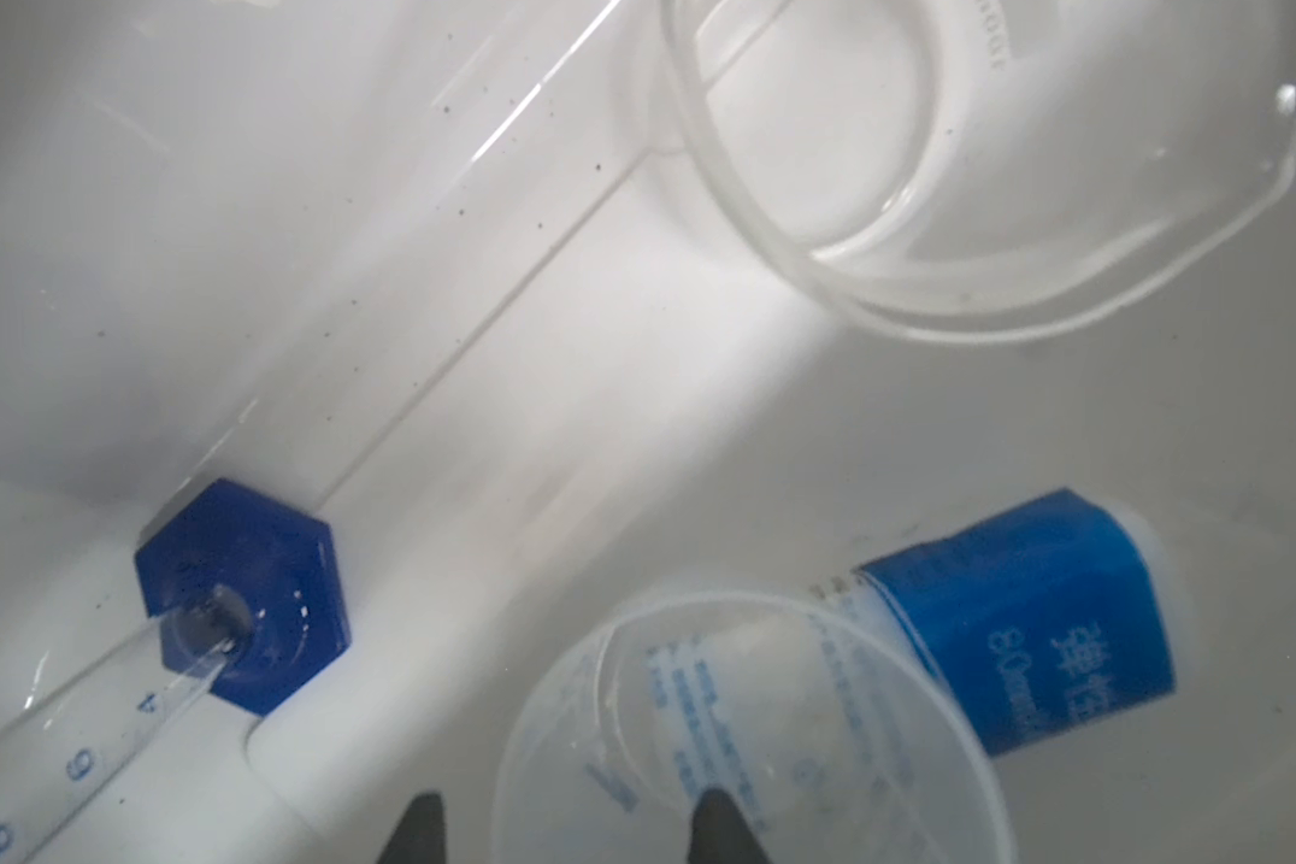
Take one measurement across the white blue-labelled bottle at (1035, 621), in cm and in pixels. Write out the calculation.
Real size ≈ 3.6 cm
Opposite edges: (912, 667), (1152, 578)
Size in the image = sqrt((1152 - 912)^2 + (667 - 578)^2) = 256 px
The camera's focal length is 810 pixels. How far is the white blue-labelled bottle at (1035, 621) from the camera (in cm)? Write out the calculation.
Depth = focal length * real size / size in the image = 810 * 3.6 / 256 = 11.4 cm
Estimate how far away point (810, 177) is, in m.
0.14
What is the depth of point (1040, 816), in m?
0.15
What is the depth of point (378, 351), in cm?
14.9
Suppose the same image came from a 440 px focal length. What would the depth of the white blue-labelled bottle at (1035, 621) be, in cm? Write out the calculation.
Depth = focal length * real size / size in the image = 440 * 3.6 / 256 = 6.2 cm
